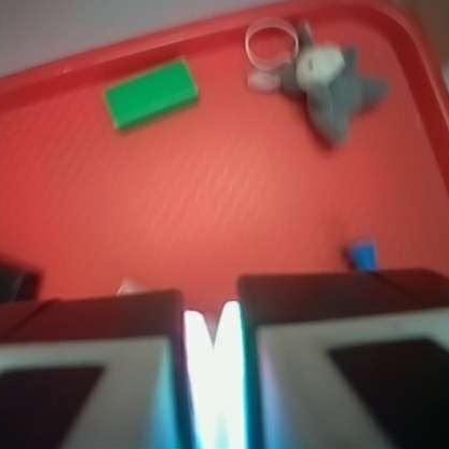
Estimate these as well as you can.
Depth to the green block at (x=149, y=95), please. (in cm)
The estimated depth of the green block at (x=149, y=95) from the camera is 24.7 cm.
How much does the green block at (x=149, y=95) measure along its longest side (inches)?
From one end to the other, the green block at (x=149, y=95) is roughly 2.4 in.
